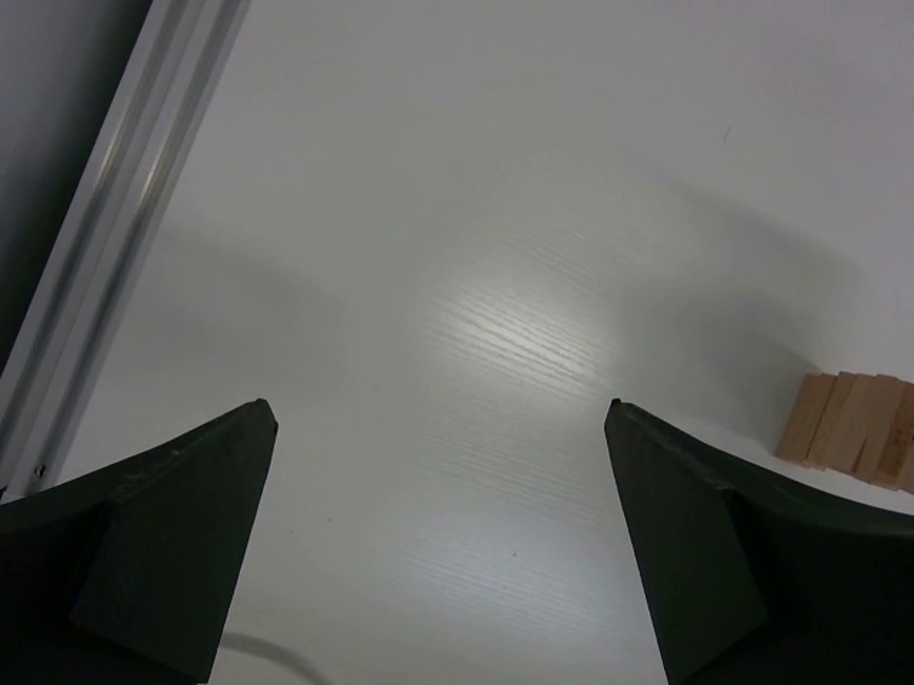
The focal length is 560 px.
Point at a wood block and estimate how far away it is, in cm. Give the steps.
Pixel: (817, 386)
Endpoints: (789, 460), (821, 374)
Apparent size = sqrt((821 - 789)^2 + (460 - 374)^2) = 92 px
Actual size ≈ 7.4 cm
Distance from the camera = focal length * actual size / apparent size = 560 * 7.4 / 92 = 45.0 cm
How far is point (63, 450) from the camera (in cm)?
35.0
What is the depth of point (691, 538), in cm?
9.5
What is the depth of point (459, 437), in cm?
40.0
